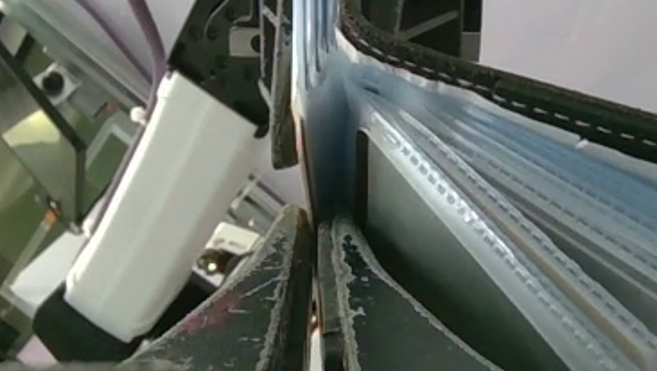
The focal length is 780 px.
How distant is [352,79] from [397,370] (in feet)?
0.208

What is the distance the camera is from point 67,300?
0.453m

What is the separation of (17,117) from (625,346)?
0.723 metres

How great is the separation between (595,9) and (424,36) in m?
0.446

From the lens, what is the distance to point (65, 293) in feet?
1.491

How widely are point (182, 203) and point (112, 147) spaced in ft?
1.441

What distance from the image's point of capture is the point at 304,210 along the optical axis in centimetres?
13.9

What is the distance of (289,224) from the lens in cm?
12.8

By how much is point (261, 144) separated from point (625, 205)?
27.9cm

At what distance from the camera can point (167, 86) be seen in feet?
1.192

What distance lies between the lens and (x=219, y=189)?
401 mm

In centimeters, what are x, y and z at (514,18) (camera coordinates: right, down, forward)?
(15.5, -14.0, 63.7)

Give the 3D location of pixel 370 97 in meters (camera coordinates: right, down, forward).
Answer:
(0.007, -0.015, 0.127)

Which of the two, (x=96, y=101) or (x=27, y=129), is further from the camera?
(x=96, y=101)

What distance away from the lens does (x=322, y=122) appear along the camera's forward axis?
134 mm

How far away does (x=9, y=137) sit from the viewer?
33.59 inches

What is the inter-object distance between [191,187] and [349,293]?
30.7 cm

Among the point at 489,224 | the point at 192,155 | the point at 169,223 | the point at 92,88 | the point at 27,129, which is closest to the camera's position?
the point at 489,224

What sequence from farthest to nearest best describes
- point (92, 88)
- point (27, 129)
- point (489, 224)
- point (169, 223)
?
1. point (92, 88)
2. point (27, 129)
3. point (169, 223)
4. point (489, 224)

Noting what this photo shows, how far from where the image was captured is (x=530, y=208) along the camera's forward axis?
11.7 centimetres

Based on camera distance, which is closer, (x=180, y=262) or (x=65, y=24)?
(x=180, y=262)

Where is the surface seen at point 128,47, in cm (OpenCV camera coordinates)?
(-20.2, -14.0, 77.7)
